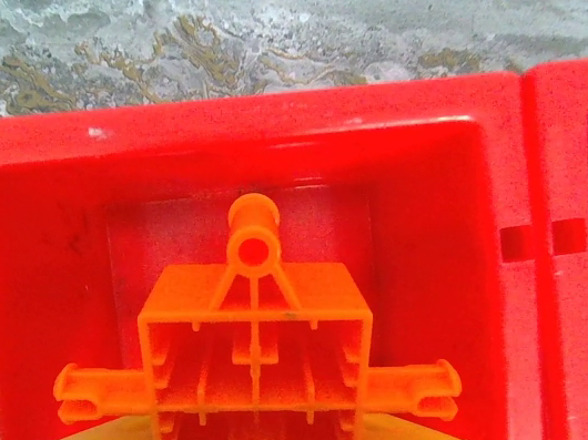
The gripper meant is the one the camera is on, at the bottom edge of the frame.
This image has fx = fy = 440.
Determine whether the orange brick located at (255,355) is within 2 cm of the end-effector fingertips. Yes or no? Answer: no
